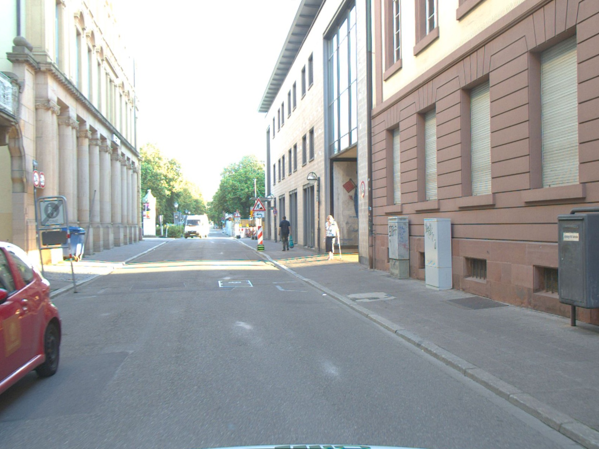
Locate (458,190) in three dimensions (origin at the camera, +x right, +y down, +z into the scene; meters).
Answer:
(3.36, -0.69, 12.84)

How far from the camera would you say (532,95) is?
9985mm

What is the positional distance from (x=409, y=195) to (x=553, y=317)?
24.6 feet

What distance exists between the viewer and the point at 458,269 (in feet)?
42.0

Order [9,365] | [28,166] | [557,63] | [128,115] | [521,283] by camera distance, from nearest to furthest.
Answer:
[9,365] < [557,63] < [521,283] < [28,166] < [128,115]

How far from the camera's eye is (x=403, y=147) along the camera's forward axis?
1636 cm

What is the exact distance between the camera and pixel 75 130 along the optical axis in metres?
27.6

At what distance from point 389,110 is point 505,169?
282 inches

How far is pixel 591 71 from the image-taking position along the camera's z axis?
8344 millimetres

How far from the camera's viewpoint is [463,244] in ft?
41.0

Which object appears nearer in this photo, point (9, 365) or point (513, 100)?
point (9, 365)

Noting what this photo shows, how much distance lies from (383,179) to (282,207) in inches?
1020

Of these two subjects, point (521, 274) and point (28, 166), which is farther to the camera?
point (28, 166)

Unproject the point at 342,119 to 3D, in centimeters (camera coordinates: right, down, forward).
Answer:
(178, -414, 2508)

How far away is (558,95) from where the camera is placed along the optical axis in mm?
9563

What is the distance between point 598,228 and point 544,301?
7.44 ft

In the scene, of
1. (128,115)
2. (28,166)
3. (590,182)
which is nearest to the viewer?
(590,182)

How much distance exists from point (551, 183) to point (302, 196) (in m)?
24.8

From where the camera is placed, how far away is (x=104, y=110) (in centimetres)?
3637

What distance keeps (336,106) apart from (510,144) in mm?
15551

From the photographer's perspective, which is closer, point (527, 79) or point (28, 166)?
point (527, 79)

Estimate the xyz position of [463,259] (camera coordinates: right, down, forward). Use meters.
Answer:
(3.39, 0.68, 12.53)

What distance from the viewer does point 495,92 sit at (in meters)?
11.1
